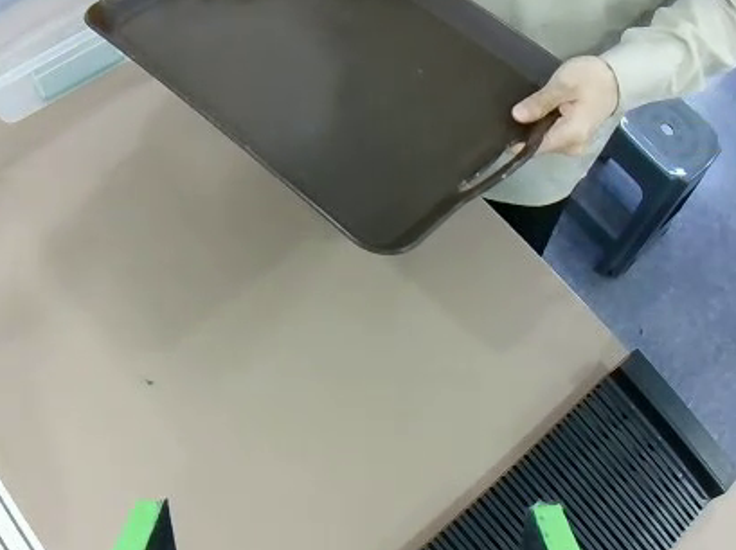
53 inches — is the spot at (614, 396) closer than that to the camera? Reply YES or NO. YES
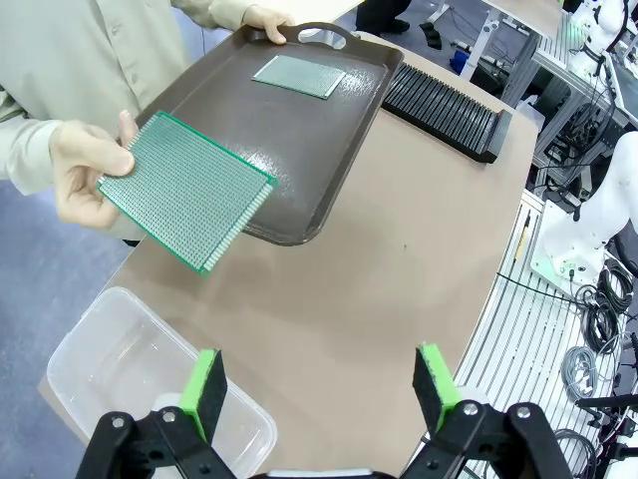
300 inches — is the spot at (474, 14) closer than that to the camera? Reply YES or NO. YES
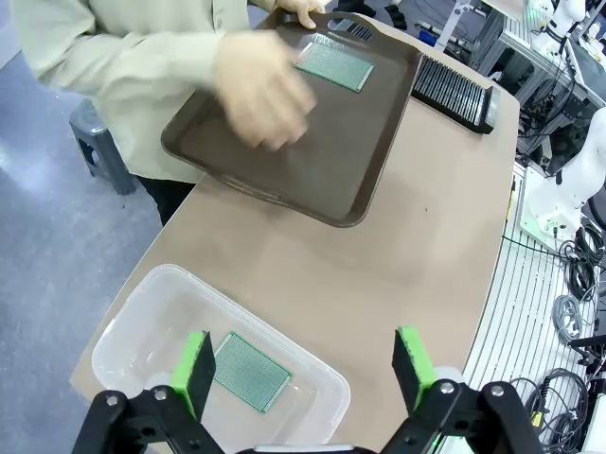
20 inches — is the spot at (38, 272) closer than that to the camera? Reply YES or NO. NO
